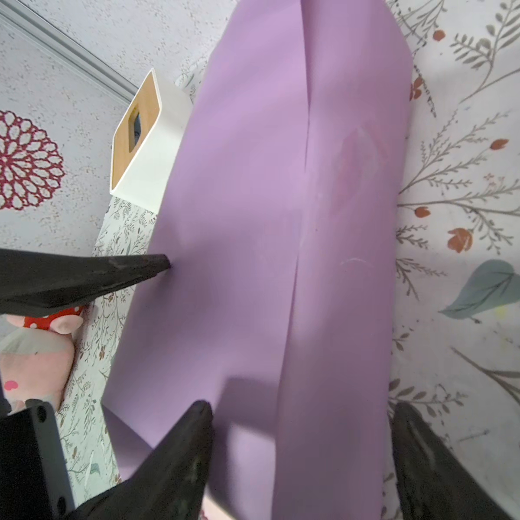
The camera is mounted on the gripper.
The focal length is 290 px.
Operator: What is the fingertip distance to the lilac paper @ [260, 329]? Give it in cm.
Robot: approximately 3.1cm
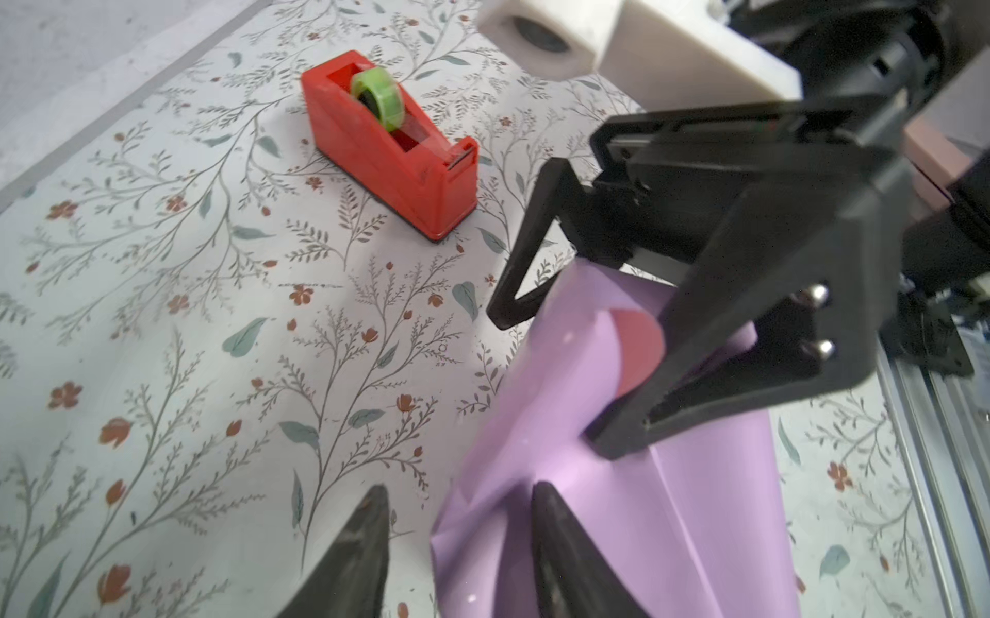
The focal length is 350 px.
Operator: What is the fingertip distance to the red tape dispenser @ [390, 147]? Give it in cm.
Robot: approximately 24.0cm
